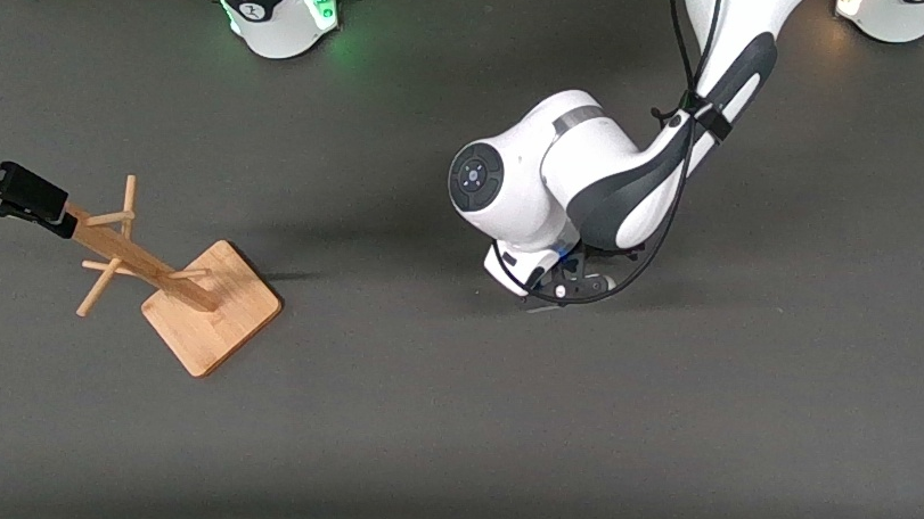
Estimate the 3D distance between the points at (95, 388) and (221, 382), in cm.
18.8
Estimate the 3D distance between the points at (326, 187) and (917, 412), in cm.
93.4
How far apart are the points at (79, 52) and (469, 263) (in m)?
0.808
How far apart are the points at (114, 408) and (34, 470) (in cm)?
13.1
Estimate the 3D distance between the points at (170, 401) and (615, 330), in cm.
64.6
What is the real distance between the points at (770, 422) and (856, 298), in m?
0.224
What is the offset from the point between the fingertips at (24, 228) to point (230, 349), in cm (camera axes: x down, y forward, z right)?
15.7, 38.3, 1.9
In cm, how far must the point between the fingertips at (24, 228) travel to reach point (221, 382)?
42.4
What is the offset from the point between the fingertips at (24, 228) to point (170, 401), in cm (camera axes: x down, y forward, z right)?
22.9, 36.6, -6.0
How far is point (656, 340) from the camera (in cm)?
107.0
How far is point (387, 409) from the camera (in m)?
1.051
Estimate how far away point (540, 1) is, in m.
1.272
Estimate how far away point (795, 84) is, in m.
1.206
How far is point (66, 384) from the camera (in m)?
1.086
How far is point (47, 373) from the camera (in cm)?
109.1
